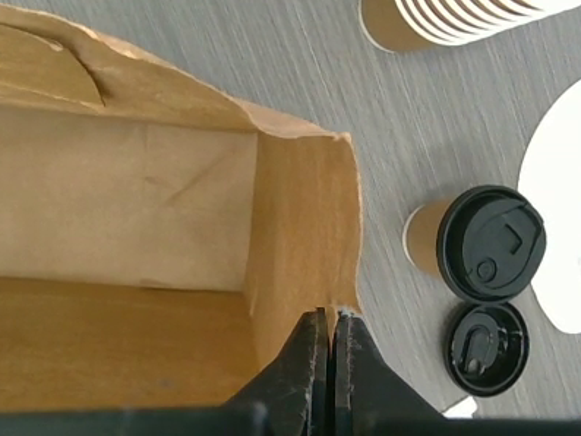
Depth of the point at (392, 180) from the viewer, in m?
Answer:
Roughly 0.486m.
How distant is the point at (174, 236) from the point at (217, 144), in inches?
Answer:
Roughly 2.9in.
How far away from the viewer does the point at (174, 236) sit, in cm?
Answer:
Roughly 42.1cm.
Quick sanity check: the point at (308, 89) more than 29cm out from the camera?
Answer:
Yes.
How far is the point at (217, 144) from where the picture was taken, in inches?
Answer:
Roughly 16.3in.
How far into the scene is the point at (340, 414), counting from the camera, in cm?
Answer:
Roughly 8.1cm.
